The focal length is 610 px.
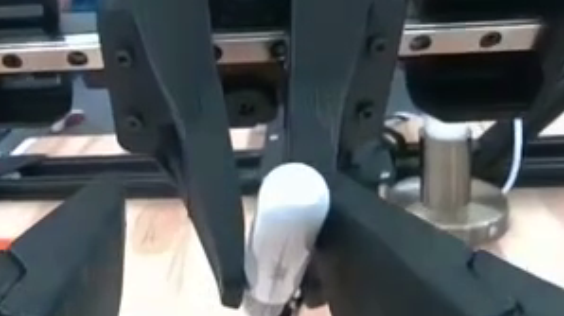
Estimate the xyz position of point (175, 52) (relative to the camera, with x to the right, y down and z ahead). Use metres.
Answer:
(-0.028, -0.028, 0.156)

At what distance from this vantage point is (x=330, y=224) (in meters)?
0.10

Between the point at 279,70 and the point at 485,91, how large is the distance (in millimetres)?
68

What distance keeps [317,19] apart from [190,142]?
5.0cm

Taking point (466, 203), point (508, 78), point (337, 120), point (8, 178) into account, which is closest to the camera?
point (337, 120)

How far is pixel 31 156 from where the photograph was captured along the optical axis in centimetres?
69.4

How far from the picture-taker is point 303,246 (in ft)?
0.36

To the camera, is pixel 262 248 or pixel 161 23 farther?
pixel 161 23

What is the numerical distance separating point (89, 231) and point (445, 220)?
47.4 centimetres

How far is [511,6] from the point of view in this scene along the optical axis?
187 millimetres

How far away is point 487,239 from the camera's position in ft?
1.72

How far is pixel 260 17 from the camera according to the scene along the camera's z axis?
178 millimetres

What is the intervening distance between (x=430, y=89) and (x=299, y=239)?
118mm

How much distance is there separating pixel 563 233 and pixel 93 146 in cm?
51.7

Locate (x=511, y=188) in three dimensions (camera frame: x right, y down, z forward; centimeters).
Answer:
(20.3, 2.5, 60.5)

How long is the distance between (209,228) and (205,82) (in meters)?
0.04

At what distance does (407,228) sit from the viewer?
87 mm

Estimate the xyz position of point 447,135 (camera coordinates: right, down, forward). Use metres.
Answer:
(0.128, -0.020, 0.518)

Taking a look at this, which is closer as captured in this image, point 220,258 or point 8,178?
point 220,258

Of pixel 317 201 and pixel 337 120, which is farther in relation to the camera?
pixel 337 120

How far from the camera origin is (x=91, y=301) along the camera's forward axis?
0.247 ft

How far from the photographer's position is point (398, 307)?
0.268 ft

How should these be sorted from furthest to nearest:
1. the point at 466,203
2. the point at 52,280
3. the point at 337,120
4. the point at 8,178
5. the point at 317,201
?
the point at 8,178 > the point at 466,203 > the point at 337,120 > the point at 317,201 > the point at 52,280
